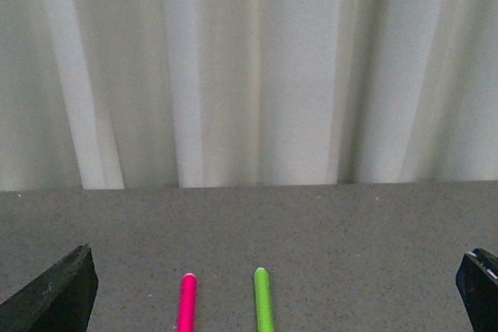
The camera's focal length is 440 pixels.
<question>How far off are the gripper fingertips from the pink pen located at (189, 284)?</question>
<answer>39.3 cm</answer>
<question>In this image, is the green marker less than 60 cm from the tips of the fingers? (yes/no)</question>
<answer>yes</answer>
